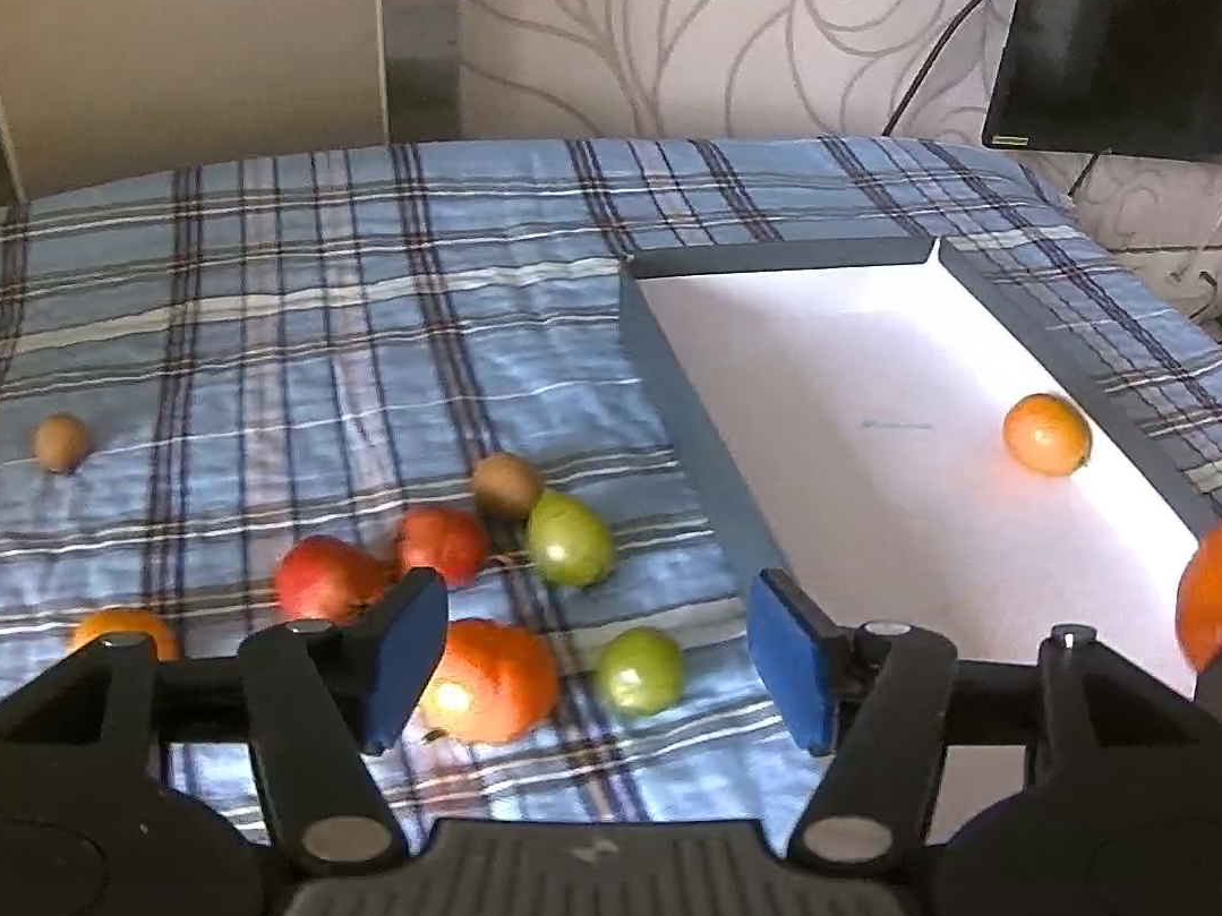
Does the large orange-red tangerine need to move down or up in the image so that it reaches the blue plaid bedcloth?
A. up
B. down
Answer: A.
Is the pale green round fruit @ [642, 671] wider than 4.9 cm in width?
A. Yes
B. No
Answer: B.
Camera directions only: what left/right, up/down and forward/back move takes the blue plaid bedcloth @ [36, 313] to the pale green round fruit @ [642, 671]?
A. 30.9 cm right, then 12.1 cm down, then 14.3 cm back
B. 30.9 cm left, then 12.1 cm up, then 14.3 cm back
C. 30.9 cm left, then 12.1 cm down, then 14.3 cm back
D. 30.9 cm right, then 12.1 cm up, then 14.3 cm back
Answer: A.
